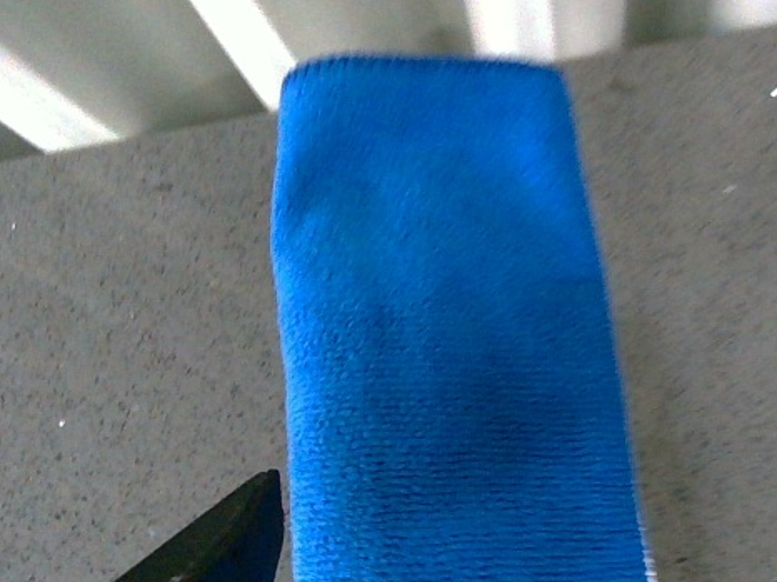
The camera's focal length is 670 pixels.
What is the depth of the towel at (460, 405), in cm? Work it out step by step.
Real size ≈ 9.0 cm
Edges: (288, 415), (624, 396)
Apparent size = √((624 - 288)² + (415 - 396)²) = 337 px
Distance from the camera = focal length · real size / apparent size = 670 · 9.0 / 337 = 17.9 cm
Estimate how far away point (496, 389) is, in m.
0.175
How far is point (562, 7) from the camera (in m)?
0.350
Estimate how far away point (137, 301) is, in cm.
38.6
